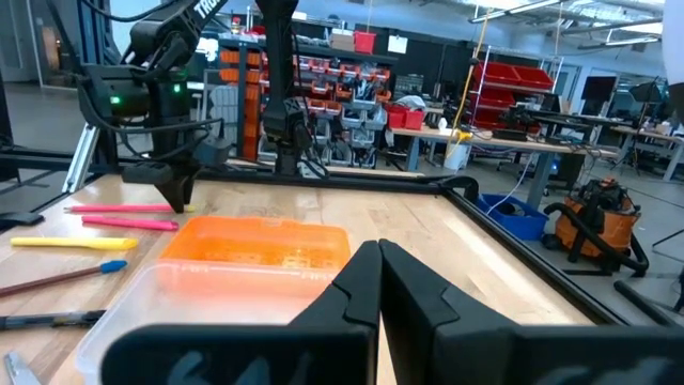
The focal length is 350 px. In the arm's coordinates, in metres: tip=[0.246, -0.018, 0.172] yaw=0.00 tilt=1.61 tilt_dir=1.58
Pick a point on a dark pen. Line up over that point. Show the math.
Dark pen: pixel (83, 320)
Where the gripper would land: below the image
Error right in the image: about -0.231 m
Error up in the image: about 0.163 m
Image right, in the arm's axes = (cos(yaw), sin(yaw)) = (cos(0.00), sin(0.00)) = (1.000, 0.000)
Image up, in the arm's axes = (-sin(yaw), cos(yaw)) = (0.000, 1.000)
Move = error right * image right + error up * image up = -0.231 * (1.000, 0.000) + 0.163 * (0.000, 1.000) = (-0.231, 0.163) m
Target = tip + move = (0.246, -0.018) + (-0.231, 0.163) = (0.015, 0.145) m
Length of the move = sqrt((-0.231)^2 + 0.163^2) = 0.283 m
Lined up already (within 0.02 m)? 0.283 >= 0.02, so no
